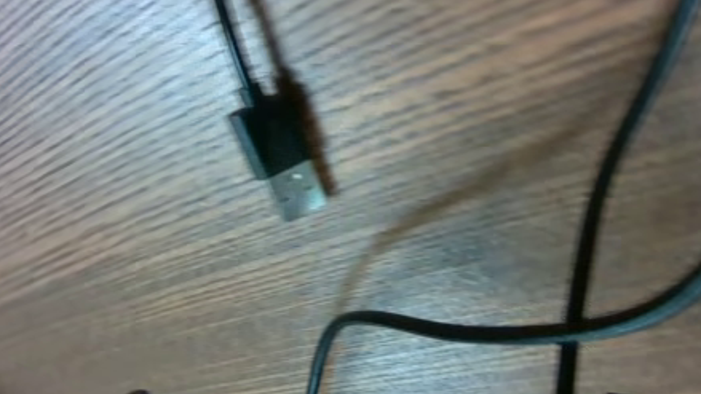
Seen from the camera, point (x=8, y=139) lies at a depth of 161 millimetres.
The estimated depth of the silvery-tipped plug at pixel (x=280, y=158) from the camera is 121 millimetres.
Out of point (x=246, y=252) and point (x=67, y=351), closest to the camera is point (x=246, y=252).
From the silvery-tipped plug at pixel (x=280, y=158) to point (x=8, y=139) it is 95 millimetres.
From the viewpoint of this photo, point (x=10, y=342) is 212 millimetres away.
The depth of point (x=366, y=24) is 110 millimetres.
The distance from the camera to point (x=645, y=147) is 100 millimetres.
